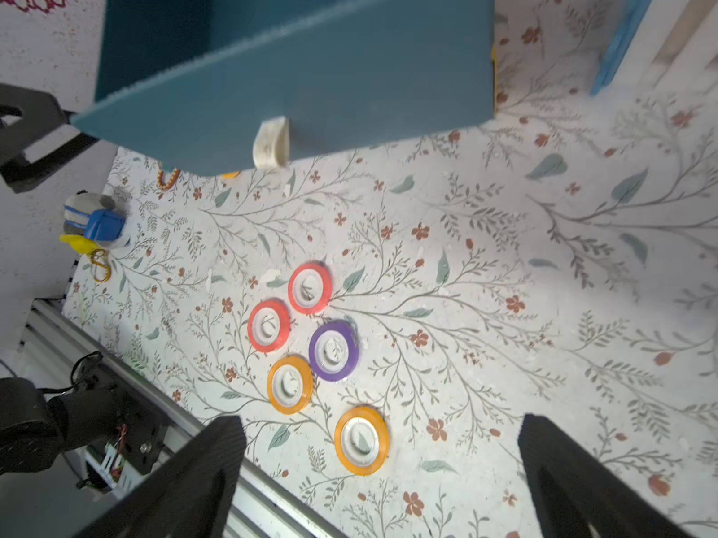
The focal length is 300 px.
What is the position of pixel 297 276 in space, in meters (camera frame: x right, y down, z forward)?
(-0.067, 0.008, 0.345)

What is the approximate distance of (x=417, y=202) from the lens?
0.302 meters

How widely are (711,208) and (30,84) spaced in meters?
0.886

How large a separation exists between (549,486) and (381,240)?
250mm

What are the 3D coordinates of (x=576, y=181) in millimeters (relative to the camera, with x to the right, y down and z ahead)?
(186, -70, 242)

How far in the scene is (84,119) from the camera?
146 millimetres

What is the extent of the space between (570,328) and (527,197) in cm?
10.9

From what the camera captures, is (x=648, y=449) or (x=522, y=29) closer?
(x=648, y=449)

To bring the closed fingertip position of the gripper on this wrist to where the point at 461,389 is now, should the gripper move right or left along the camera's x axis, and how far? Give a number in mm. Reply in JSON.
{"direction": "right", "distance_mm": 84}

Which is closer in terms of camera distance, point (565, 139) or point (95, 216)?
point (565, 139)

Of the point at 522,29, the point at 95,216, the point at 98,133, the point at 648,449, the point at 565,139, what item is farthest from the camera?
the point at 95,216

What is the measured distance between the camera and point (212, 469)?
3.42 inches

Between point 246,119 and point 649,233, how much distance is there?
0.947 feet

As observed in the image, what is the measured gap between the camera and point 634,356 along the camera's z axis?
8.31 inches

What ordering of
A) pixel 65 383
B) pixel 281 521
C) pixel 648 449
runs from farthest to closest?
pixel 65 383
pixel 281 521
pixel 648 449

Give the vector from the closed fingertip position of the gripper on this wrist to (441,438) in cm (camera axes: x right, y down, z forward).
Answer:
(6.6, 9.1, 16.9)

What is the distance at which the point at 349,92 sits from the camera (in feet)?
0.384

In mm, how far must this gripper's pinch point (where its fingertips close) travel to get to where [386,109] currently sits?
116

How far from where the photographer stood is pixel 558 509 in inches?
3.05

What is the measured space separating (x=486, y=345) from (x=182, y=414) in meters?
0.381

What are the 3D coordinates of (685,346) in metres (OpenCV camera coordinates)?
(0.235, 0.052, 0.199)

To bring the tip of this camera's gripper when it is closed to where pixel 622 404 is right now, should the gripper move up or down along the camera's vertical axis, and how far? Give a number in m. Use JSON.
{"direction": "down", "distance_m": 0.045}

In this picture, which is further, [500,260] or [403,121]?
[500,260]

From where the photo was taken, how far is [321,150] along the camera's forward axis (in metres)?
0.164

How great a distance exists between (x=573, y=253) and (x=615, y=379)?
0.308ft

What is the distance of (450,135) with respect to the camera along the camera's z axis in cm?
29.5

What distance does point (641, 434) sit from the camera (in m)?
0.204
